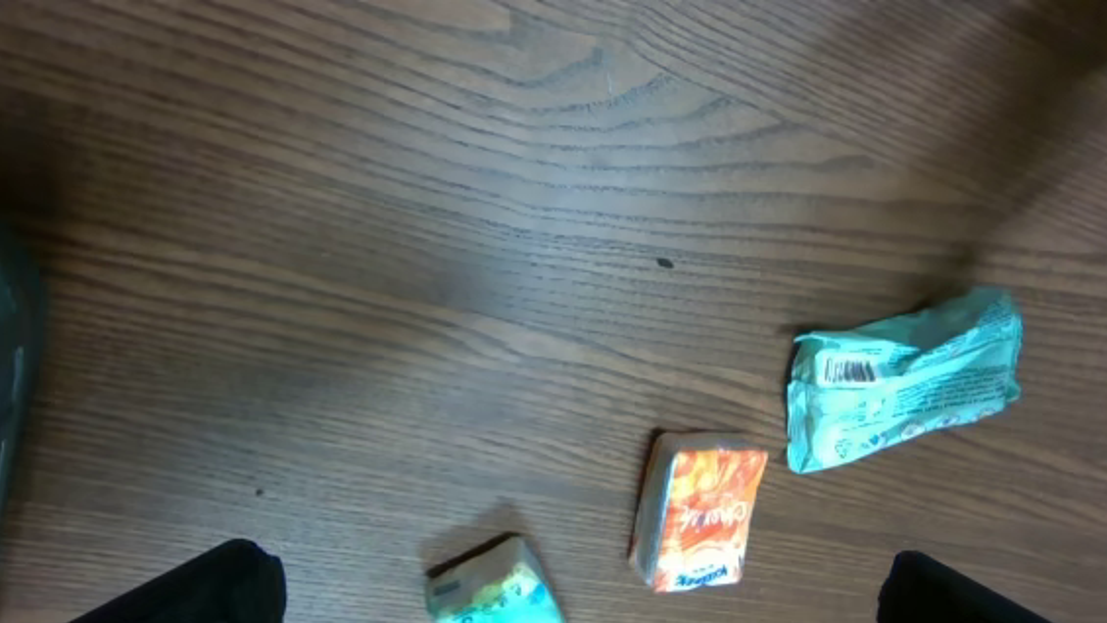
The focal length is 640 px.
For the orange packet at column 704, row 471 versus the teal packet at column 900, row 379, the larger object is the teal packet.
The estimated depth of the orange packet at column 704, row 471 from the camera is 297 mm.
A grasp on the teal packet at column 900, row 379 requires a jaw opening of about 61 mm.
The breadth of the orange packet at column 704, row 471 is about 55 mm.
